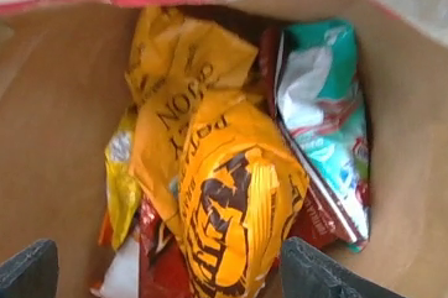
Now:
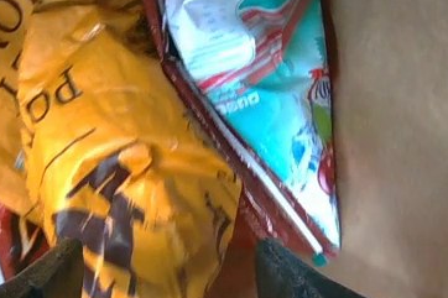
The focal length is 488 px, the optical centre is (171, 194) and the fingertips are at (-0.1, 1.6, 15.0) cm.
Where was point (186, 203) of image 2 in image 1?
[276, 179]
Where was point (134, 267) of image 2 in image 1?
[245, 209]
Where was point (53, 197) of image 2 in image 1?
[205, 172]
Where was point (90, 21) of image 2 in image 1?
[238, 96]
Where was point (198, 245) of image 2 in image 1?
[284, 201]
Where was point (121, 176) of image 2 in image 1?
[244, 164]
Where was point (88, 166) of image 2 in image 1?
[228, 156]
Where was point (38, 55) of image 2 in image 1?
[208, 108]
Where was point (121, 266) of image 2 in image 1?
[237, 209]
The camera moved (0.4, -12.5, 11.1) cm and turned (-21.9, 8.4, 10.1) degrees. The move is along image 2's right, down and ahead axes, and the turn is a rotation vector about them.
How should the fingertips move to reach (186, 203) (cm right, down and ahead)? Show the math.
Same point in image 1: (276, 179)
Lens distortion: small
Corrected for the turn = (276, 179) rotated by (21.9, -8.4, -10.1) degrees = (187, -31)
Parallax in y = -31 - 203 = -234 px
Pixels from centre = -31 - 194 = -225 px
Depth = (focal length * move down - pixels from centre * move ahead) / parallax = (488 * (-12.5) - (-225) * 11.1) / (-234) = (-6100 - (-2497.5)) / (-234) = -3602.5 / (-234) = 15.4 cm
Right of the camera = (x - centre x) * depth / focal length = (186 - 171) * 15.4 / 488 = 0.5 cm
Down from the camera = (y - centre y) * depth / focal length = (203 - 194) * 15.4 / 488 = 0.3 cm
From the fingertips = (right, down, depth) - fingertips = (0.5, 0.3, 15.4) - (-0.1, 1.6, 15.0) = (0.6, -1.3, 0.4) cm
Between the fingers? maybe
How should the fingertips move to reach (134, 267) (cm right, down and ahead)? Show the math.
Same point in image 1: (245, 209)
Lens distortion: small
Corrected for the turn = (245, 209) rotated by (21.9, -8.4, -10.1) degrees = (159, 9)
Parallax in y = 9 - 267 = -258 px
Pixels from centre = 9 - 194 = -185 px
Depth = (focal length * move down - pixels from centre * move ahead) / parallax = (488 * (-12.5) - (-185) * 11.1) / (-258) = (-6100 - (-2053.5)) / (-258) = -4046.5 / (-258) = 15.7 cm
Right of the camera = (x - centre x) * depth / focal length = (134 - 171) * 15.7 / 488 = -1.2 cm
Down from the camera = (y - centre y) * depth / focal length = (267 - 194) * 15.7 / 488 = 2.3 cm
From the fingertips = (right, down, depth) - fingertips = (-1.2, 2.3, 15.7) - (-0.1, 1.6, 15.0) = (-1.1, 0.7, 0.7) cm
Between the fingers? maybe
